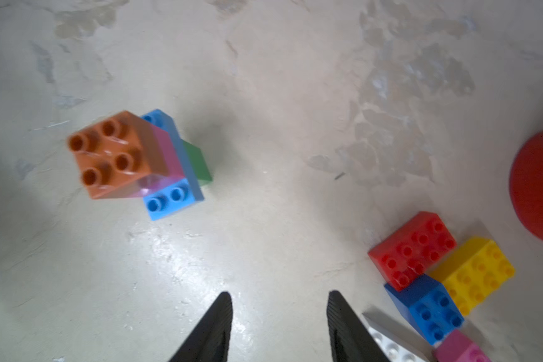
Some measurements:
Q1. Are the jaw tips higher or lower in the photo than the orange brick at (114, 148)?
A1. In the photo, the jaw tips appear lower than the orange brick at (114, 148).

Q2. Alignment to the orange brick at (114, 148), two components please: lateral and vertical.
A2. Shift it 8.0 centimeters left and 5.8 centimeters up.

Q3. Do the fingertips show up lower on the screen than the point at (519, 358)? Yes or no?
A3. No.

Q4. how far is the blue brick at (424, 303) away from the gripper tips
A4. About 13.2 centimeters straight-line.

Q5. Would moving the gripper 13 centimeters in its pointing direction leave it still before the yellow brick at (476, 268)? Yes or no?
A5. No.

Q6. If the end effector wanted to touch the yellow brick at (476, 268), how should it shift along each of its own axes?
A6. It's 16.6 centimeters right, 5.1 centimeters down and 7.0 centimeters forward in the gripper's frame.

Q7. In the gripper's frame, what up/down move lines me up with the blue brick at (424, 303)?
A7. The up/down move of the end effector in its own frame that lines it up with the blue brick at (424, 303) is 5.9 centimeters down.

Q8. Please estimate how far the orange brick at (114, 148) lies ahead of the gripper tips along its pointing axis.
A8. The orange brick at (114, 148): 3.6 centimeters.

